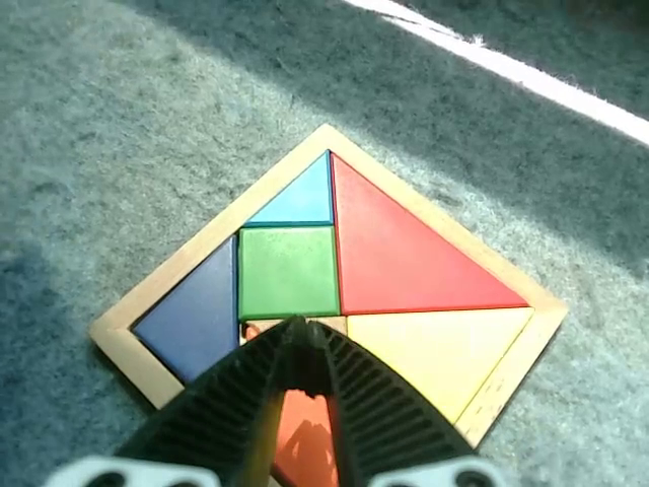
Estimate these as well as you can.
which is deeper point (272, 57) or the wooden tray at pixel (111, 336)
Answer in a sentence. That would be point (272, 57).
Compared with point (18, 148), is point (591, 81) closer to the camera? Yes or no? no
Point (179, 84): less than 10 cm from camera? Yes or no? no
